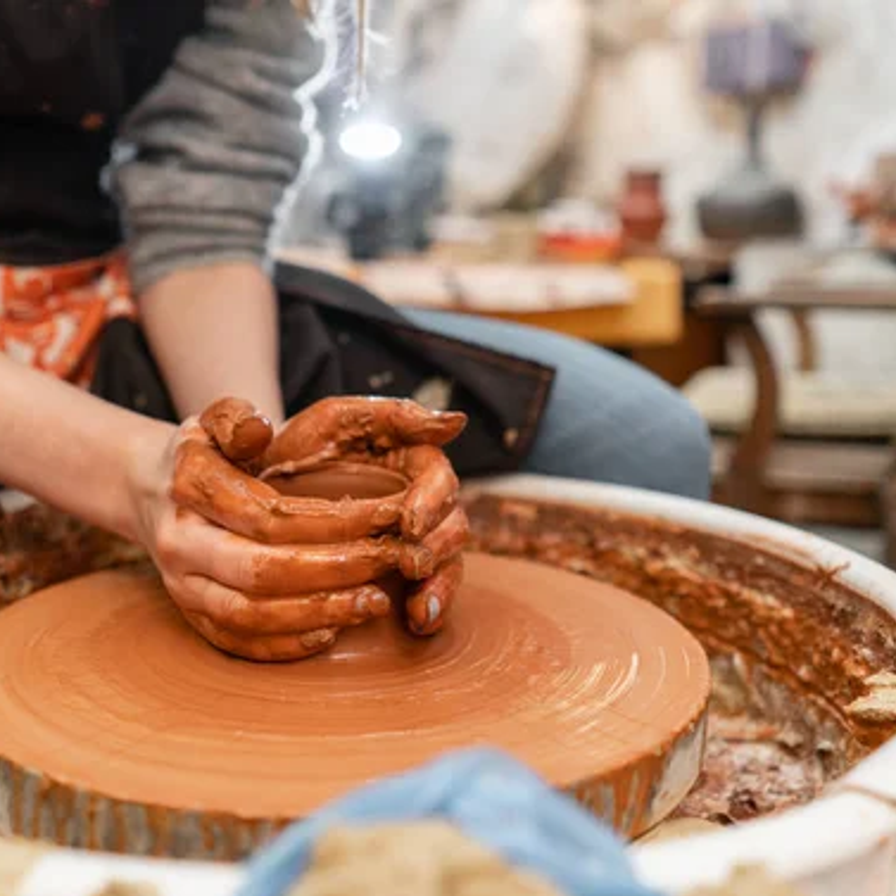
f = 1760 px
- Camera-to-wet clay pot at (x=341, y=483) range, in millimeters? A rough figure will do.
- 944 millimeters
